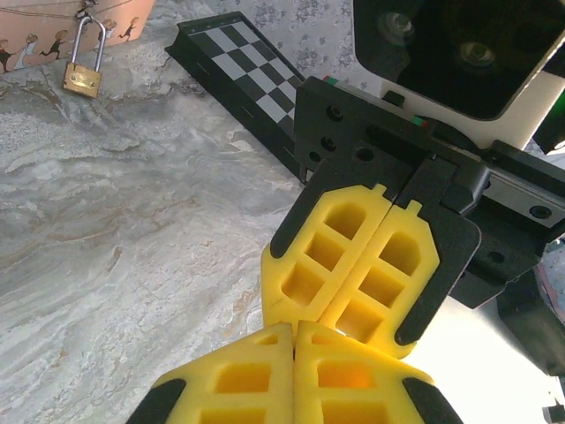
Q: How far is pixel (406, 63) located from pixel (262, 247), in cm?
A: 31.7 centimetres
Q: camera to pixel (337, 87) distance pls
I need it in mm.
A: 125 millimetres
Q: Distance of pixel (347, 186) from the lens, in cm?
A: 10.7 centimetres
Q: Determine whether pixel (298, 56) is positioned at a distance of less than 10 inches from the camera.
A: no
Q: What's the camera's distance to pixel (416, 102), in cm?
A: 13.1 centimetres
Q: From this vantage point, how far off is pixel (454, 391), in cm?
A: 47.3 centimetres
